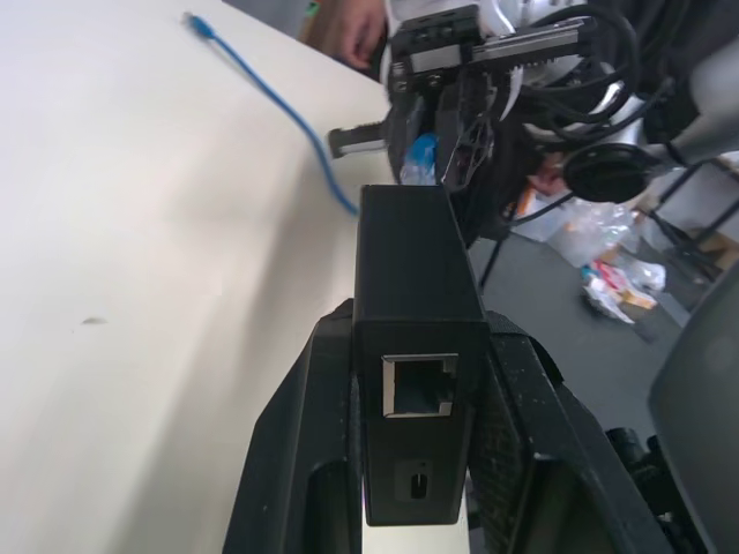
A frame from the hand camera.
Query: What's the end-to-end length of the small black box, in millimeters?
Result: 70
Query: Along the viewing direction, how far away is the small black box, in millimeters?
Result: 67
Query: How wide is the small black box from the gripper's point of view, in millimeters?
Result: 20
